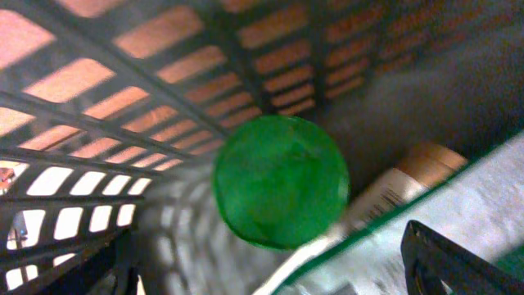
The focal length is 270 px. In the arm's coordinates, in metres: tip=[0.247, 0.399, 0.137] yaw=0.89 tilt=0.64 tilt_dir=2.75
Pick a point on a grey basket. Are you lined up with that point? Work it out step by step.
Grey basket: at (270, 34)
Going straight down, the gripper lands at: (274, 228)
Error right in the image ≈ 0.002 m
Error up in the image ≈ 0.082 m
Image right, in the arm's axes = (cos(yaw), sin(yaw)) = (cos(0.89), sin(0.89)) = (0.629, 0.777)
Image up, in the arm's axes = (-sin(yaw), cos(yaw)) = (-0.777, 0.629)
Move = error right × image right + error up × image up = 0.002 × (0.629, 0.777) + 0.082 × (-0.777, 0.629) = (-0.062, 0.053) m
Target = tip + move = (0.247, 0.399) + (-0.062, 0.053) = (0.185, 0.452) m
Length of the move = √((-0.062)² + 0.053²) = 0.082 m
Lined up (within 0.02 m)? 0.082 ≥ 0.02, so no
